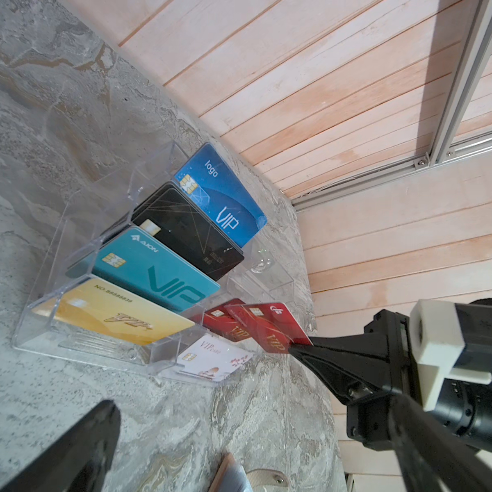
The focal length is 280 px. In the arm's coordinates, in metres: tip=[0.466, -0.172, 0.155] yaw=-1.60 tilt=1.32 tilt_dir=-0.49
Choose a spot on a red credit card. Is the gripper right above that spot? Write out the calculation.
Red credit card: at (267, 333)
Going straight down, the gripper lands at: (25, 428)
Error right in the image ~ 0.129 m
Error up in the image ~ 0.072 m
Image right, in the arm's axes = (cos(yaw), sin(yaw)) = (cos(-1.60), sin(-1.60)) = (-0.029, -1.000)
Image up, in the arm's axes = (-sin(yaw), cos(yaw)) = (1.000, -0.029)
Move = error right * image right + error up * image up = 0.129 * (-0.029, -1.000) + 0.072 * (1.000, -0.029) = (0.068, -0.131) m
Goal = tip + move = (0.466, -0.172) + (0.068, -0.131) = (0.534, -0.303) m
Distance to move = sqrt(0.068**2 + (-0.131)**2) = 0.148 m
Lined up (within 0.02 m)? 0.148 >= 0.02, so no
